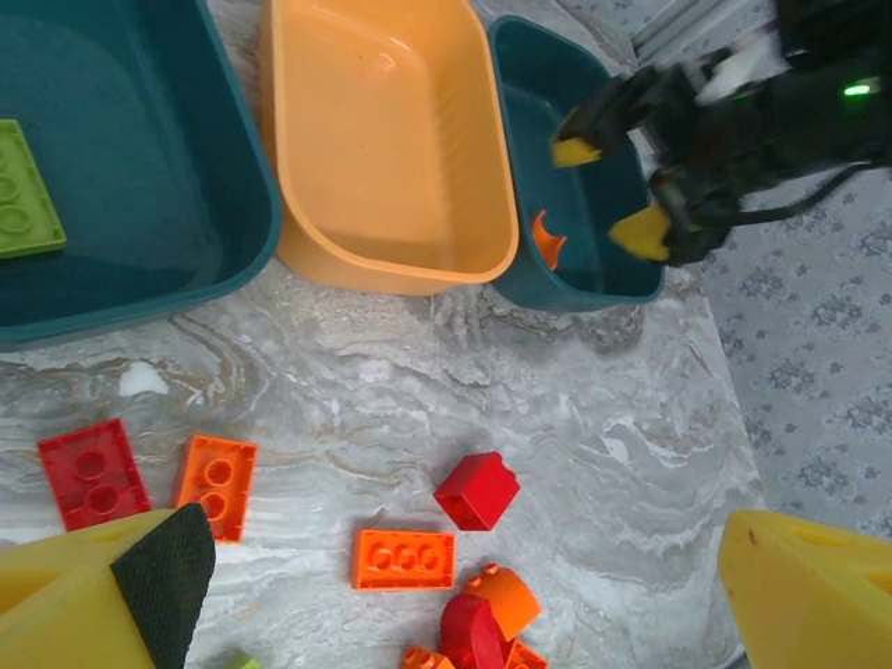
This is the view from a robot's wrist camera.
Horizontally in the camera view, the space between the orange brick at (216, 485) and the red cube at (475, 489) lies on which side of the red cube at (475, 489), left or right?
left
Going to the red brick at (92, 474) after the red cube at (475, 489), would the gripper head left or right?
left
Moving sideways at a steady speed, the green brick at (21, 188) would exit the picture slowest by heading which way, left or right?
right
